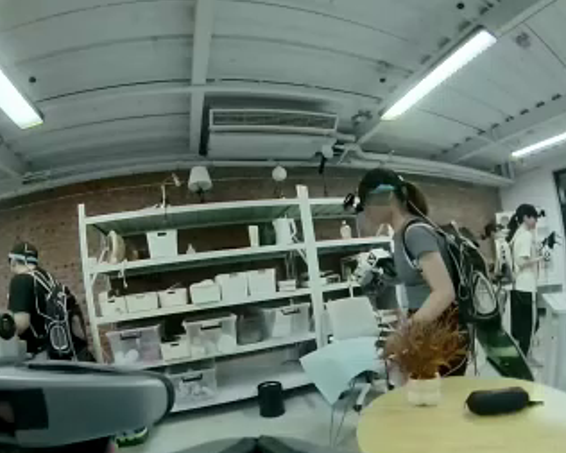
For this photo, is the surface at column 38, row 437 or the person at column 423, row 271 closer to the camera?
surface at column 38, row 437
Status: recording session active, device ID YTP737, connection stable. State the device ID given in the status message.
YTP737
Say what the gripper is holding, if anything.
Nothing visible
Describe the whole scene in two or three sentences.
Several people wearing caps and backpacks with cables are in a room with a brick wall and a white ceiling with fluorescent lights. White metal shelves along the wall hold many bins and boxes. In the foreground, a round yellowish table holds a reddish-brown plant in a light pot and a dark elongated case.
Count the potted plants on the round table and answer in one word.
One
